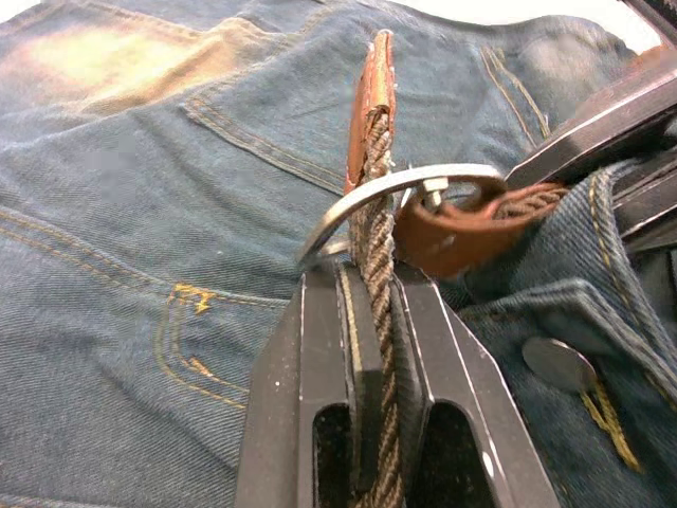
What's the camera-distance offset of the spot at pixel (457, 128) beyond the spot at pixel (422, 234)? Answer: By about 13.2 centimetres.
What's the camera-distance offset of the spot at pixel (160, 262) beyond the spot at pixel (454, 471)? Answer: By about 11.3 centimetres.
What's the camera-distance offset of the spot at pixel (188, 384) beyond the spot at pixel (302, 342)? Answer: By about 7.5 centimetres.
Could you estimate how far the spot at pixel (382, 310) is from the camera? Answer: It's 7.1 centimetres away.
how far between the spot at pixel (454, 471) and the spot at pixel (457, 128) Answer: Around 19.9 centimetres, point to point.
